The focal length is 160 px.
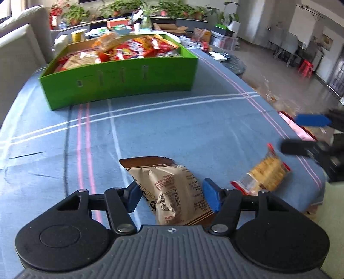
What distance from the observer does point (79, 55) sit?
0.244 m

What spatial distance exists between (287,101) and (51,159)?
2.337 m

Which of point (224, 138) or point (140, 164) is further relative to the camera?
point (224, 138)

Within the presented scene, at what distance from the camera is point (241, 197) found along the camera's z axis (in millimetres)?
90

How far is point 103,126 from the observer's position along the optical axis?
215 mm

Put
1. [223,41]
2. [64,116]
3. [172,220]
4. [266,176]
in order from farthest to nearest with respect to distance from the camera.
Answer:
[223,41] → [64,116] → [266,176] → [172,220]

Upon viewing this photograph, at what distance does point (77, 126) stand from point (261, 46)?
488.8 centimetres

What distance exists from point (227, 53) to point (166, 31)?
1208 millimetres

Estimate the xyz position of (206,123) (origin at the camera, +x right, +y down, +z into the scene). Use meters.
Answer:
(0.052, -0.031, 0.241)

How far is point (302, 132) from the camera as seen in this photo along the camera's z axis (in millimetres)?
363

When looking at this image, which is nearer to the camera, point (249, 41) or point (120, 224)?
point (120, 224)

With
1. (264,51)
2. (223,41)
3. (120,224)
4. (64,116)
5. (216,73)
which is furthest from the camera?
(264,51)

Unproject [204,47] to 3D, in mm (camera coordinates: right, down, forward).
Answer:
(226, -673, 961)

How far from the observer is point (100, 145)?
0.194 m

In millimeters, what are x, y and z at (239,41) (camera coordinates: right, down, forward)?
(1630, -2472, 3072)

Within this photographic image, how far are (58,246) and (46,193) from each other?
14.5 cm

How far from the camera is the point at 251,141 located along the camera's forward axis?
0.749 ft

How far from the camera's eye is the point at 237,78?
372 millimetres

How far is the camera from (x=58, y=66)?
25.2 cm

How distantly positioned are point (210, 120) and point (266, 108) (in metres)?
0.159

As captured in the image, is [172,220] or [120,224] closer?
[120,224]

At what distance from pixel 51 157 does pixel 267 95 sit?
0.494 meters

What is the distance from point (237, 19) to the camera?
92.98 inches
